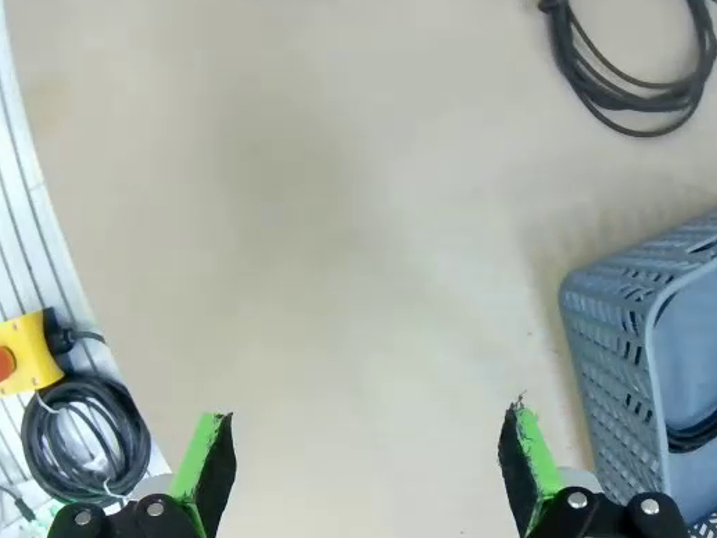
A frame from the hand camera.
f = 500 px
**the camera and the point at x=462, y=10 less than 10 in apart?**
No

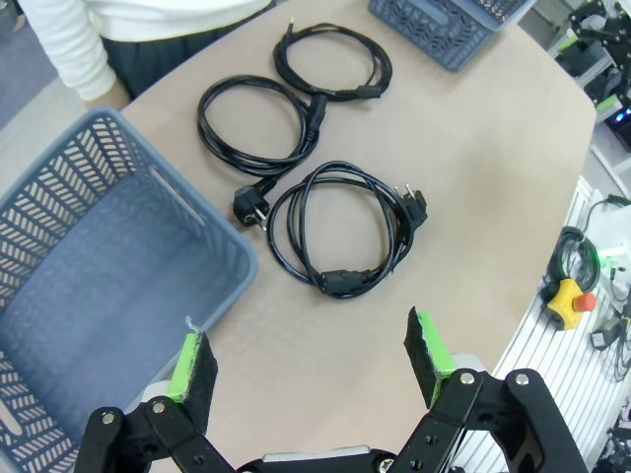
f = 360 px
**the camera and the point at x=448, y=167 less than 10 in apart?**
No

